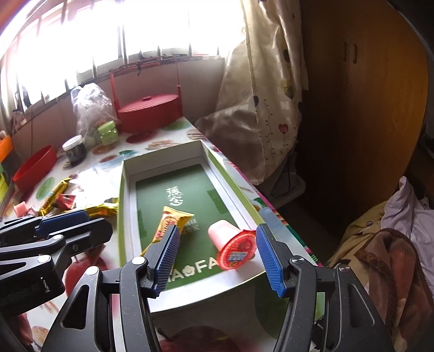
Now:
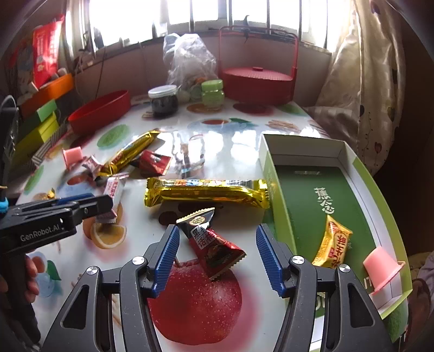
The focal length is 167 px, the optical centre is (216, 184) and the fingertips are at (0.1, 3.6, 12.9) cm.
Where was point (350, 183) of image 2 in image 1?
[210, 174]
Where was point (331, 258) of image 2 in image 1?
[158, 238]
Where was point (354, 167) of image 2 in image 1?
[210, 159]
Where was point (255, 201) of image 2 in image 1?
[115, 210]
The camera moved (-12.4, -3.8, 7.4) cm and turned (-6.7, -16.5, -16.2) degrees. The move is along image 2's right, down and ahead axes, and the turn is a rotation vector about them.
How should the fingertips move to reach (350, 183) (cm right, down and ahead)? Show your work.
In image 1: (210, 174)
Lens distortion: too large to triangulate
Depth ~ 18.9 cm
Right of the camera ~ 20.0 cm
Down from the camera ~ -0.1 cm
From the fingertips = (right, down, depth) - fingertips = (20.0, -0.1, 18.9) - (0.1, 3.6, 12.9) = (19.9, -3.7, 6.0) cm
Between the fingers? no
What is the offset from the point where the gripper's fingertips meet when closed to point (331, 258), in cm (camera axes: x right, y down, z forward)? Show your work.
In image 1: (158, 238)
Lens distortion: too large to triangulate
Depth ~ 10.9 cm
Right of the camera ~ 10.1 cm
Down from the camera ~ 6.5 cm
From the fingertips = (right, down, depth) - fingertips = (10.1, 6.5, 10.9) - (0.1, 3.6, 12.9) = (10.0, 2.9, -2.0) cm
Between the fingers? no
